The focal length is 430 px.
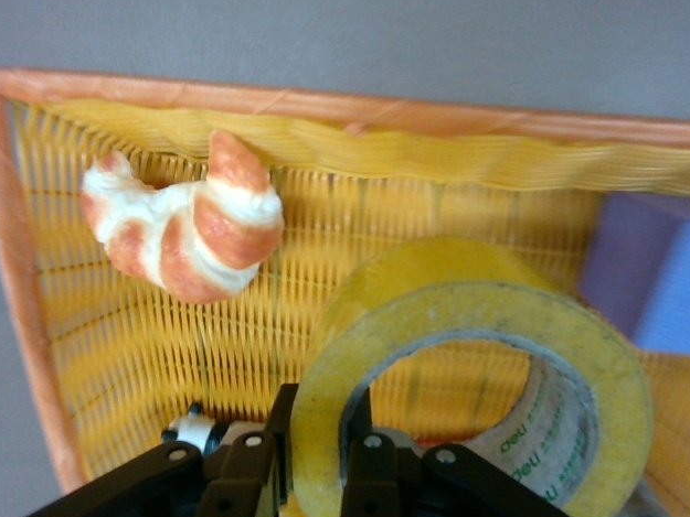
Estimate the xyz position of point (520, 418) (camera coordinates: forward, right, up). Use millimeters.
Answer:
(175, 73, -66)

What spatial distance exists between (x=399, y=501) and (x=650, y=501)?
229 millimetres

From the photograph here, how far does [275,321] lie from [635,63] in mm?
241

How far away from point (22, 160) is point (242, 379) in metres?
0.171

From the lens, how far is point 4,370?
299mm

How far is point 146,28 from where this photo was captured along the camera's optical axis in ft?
0.733

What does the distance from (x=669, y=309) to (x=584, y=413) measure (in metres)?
0.084

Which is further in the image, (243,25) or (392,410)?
(392,410)

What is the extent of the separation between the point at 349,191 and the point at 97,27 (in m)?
0.157

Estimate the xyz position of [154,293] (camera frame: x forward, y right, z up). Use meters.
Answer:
(0.264, -0.118, -0.022)

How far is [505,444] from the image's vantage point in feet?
0.568

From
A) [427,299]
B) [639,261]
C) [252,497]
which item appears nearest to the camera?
[252,497]

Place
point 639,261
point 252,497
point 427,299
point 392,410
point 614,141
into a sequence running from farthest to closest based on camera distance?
1. point 392,410
2. point 639,261
3. point 614,141
4. point 427,299
5. point 252,497

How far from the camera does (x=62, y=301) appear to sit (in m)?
0.224

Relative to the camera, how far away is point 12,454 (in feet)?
1.063

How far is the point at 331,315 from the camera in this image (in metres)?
0.146

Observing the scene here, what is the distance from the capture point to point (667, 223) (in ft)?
0.587

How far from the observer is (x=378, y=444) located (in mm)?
116

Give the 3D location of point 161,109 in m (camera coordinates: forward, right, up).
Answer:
(0.181, -0.077, 0.063)

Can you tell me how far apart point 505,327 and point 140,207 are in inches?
7.01

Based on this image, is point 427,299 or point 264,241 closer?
point 427,299

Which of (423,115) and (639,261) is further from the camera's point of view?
(639,261)

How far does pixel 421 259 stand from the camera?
0.137 metres
